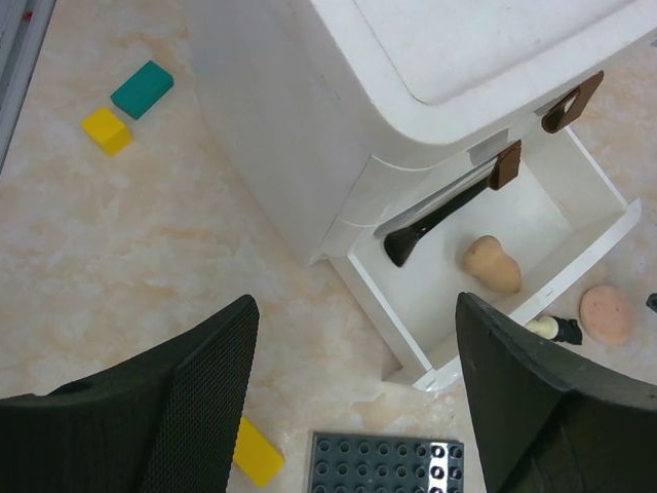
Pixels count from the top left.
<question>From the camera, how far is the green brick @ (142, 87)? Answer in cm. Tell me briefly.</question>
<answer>About 39.3 centimetres.</answer>
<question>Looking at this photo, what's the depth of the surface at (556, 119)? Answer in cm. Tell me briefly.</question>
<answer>Roughly 23.7 centimetres.</answer>
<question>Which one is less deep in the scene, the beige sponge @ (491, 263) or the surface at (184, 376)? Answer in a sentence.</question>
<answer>The surface at (184, 376) is the nearer one.</answer>
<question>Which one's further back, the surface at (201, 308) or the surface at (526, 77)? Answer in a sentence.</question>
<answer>The more distant is the surface at (201, 308).</answer>
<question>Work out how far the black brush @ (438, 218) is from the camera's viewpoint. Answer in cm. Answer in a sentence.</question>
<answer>Its depth is about 40.4 centimetres.</answer>
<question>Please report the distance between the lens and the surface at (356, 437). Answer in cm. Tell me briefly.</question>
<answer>Roughly 35.5 centimetres.</answer>
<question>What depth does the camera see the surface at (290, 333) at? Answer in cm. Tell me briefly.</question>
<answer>Roughly 37.4 centimetres.</answer>
